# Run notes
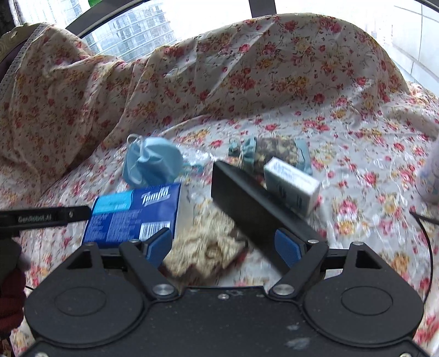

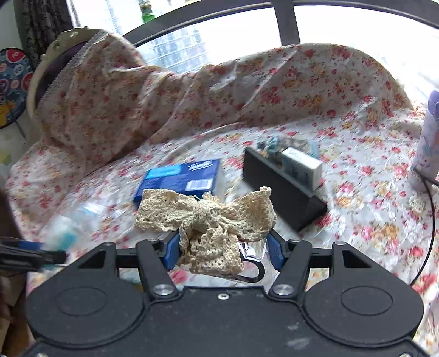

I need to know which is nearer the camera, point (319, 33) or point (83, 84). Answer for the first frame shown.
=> Point (319, 33)
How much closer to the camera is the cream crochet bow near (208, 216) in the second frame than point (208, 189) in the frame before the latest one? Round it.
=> 0.20 m
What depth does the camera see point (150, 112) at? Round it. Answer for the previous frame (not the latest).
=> Approx. 0.47 m
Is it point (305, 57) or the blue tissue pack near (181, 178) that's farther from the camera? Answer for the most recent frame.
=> Point (305, 57)
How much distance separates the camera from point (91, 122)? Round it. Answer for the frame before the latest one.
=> Approx. 0.47 m
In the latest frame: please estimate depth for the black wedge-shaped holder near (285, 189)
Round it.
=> Approx. 0.28 m
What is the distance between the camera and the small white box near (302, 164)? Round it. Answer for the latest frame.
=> Approx. 0.31 m
